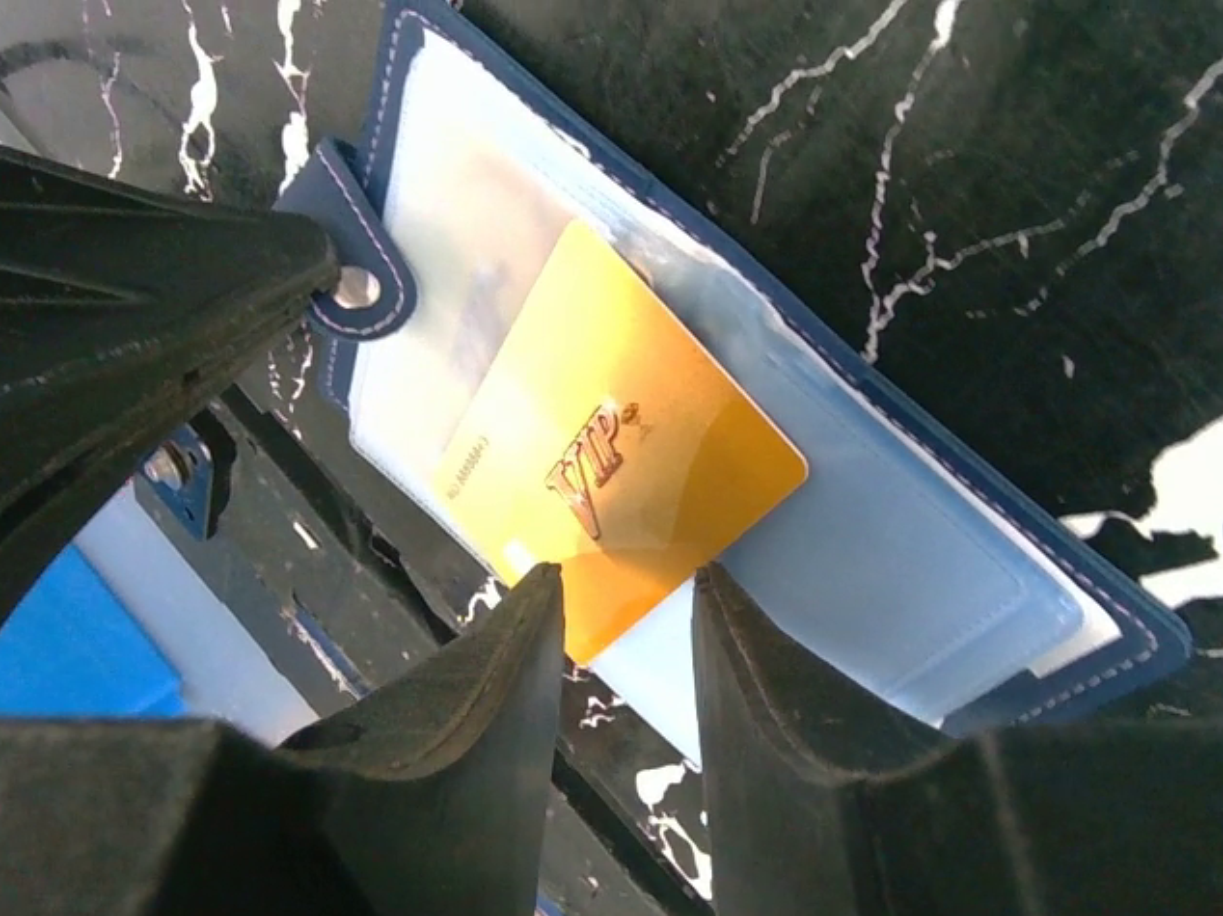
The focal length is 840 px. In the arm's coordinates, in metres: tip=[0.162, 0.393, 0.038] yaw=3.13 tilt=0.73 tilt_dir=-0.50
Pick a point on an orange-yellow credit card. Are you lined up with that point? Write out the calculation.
Orange-yellow credit card: at (620, 461)
Where the gripper would land if it went straight down: (638, 532)
Error right in the picture ≈ -0.004 m
Error up in the picture ≈ 0.014 m
Picture right, in the arm's axes = (cos(yaw), sin(yaw)) = (cos(3.13), sin(3.13)) = (-1.000, 0.012)
Picture up, in the arm's axes = (-sin(yaw), cos(yaw)) = (-0.012, -1.000)
Move = error right * picture right + error up * picture up = -0.004 * (-1.000, 0.012) + 0.014 * (-0.012, -1.000) = (0.004, -0.014) m
New position = tip + move = (0.162, 0.393) + (0.004, -0.014) = (0.166, 0.379) m
Distance to move = sqrt(0.004^2 + (-0.014)^2) = 0.015 m
Lined up (within 0.02 m)? 0.015 < 0.02, so yes
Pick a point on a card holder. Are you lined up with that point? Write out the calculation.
Card holder: at (903, 565)
Where the gripper would land if it went straight down: (638, 532)
Error right in the picture ≈ 0.048 m
Error up in the picture ≈ 0.011 m, after correcting for the viewing angle (in raw pixels, the point is below the landing spot)
Picture right, in the arm's axes = (cos(yaw), sin(yaw)) = (cos(3.13), sin(3.13)) = (-1.000, 0.012)
Picture up, in the arm's axes = (-sin(yaw), cos(yaw)) = (-0.012, -1.000)
Move = error right * picture right + error up * picture up = 0.048 * (-1.000, 0.012) + 0.011 * (-0.012, -1.000) = (-0.048, -0.010) m
New position = tip + move = (0.162, 0.393) + (-0.048, -0.010) = (0.114, 0.383) m
Distance to move = sqrt((-0.048)^2 + (-0.010)^2) = 0.049 m
Lined up (within 0.02 m)? 0.049 >= 0.02, so no
